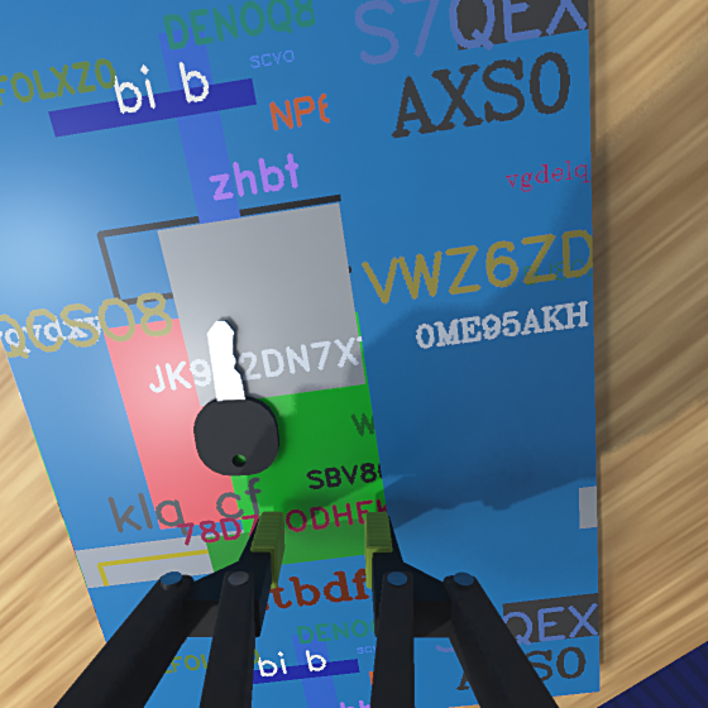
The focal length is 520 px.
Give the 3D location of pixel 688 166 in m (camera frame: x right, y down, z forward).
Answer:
(0.088, -0.049, 0.137)

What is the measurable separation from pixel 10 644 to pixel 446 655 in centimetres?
15.1

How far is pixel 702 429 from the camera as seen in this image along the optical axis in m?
0.16

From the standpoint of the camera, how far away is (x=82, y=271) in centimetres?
13.6

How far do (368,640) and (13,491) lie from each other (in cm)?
12.4

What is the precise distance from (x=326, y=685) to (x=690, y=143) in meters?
0.20

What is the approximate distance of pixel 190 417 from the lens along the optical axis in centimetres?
14.7

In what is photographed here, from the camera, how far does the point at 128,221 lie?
13.2cm

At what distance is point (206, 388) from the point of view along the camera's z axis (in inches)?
5.69

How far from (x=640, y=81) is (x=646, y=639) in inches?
6.97

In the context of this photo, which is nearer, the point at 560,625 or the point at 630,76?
the point at 630,76

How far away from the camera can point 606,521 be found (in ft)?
0.55

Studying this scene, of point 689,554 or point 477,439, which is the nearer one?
point 477,439

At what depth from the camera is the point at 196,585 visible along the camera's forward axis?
11.9 cm

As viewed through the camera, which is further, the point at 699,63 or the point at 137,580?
the point at 137,580

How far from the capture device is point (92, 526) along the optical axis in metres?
0.16

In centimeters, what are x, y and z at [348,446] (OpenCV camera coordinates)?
(-0.2, 2.7, 14.9)
